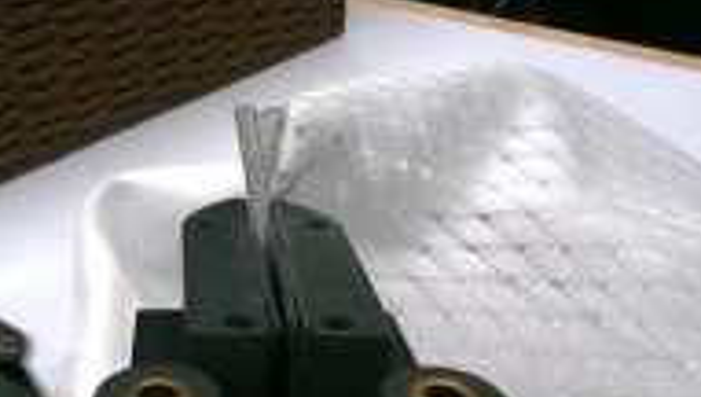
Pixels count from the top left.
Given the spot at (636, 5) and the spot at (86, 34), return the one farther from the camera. spot at (636, 5)
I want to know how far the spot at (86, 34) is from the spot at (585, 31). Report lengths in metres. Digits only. 1.63
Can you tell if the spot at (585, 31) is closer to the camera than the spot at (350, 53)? no
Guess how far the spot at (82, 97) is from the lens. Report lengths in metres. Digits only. 0.40
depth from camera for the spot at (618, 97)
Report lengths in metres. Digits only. 0.48
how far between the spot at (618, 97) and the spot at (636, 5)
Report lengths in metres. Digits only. 1.38
